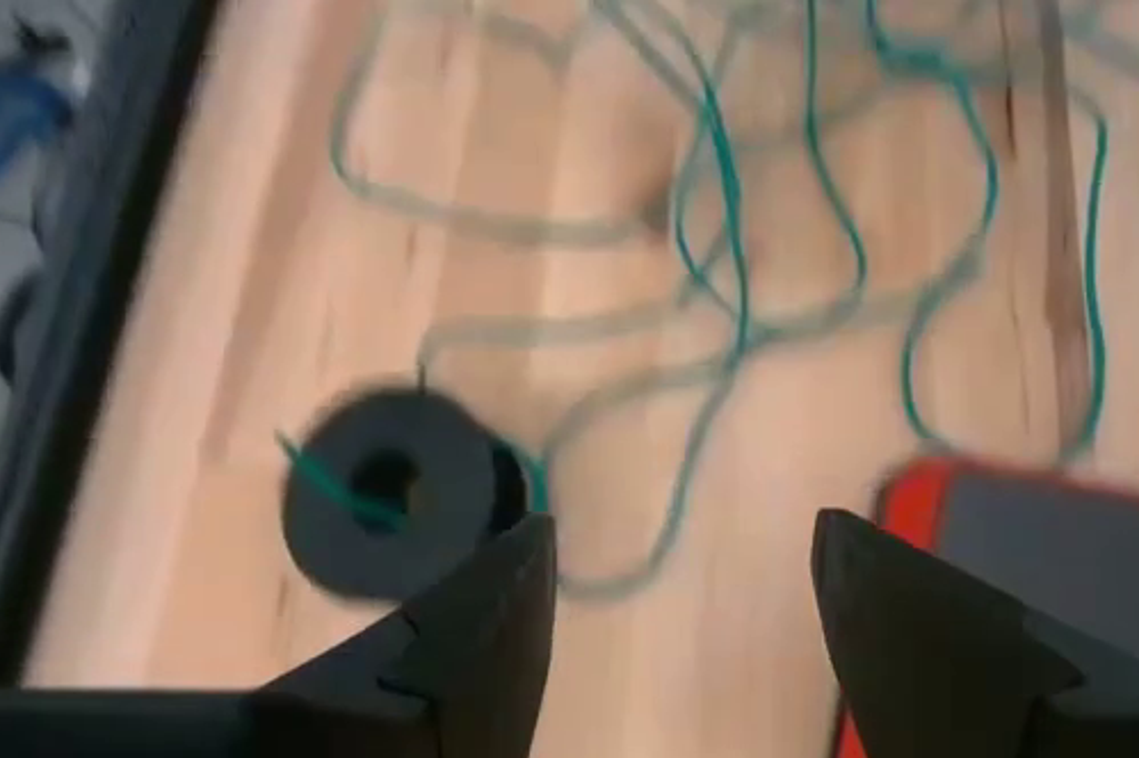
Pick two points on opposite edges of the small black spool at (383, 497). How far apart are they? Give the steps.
True size ≈ 6.7 cm
Edge pixels: (295, 562), (481, 426)
Size in the image = √((481 − 295)² + (562 − 426)²) = 230 px
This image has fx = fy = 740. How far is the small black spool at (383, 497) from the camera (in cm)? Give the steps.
Distance = focal length × true size / size in the image = 740 × 6.7 / 230 = 21.6 cm
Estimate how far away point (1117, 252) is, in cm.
22.7
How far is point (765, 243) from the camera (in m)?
0.253
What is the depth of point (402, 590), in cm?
20.6
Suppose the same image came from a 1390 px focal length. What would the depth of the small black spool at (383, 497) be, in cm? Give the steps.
Distance = focal length × true size / size in the image = 1390 × 6.7 / 230 = 40.5 cm
